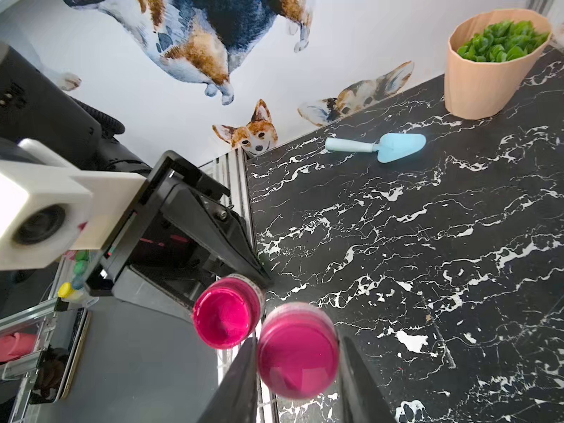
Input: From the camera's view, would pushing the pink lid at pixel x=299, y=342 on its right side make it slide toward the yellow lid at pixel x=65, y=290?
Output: Yes.
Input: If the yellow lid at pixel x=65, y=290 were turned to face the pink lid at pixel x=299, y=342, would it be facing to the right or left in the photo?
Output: Right.
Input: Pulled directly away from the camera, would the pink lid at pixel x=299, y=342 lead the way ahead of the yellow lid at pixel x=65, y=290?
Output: No.
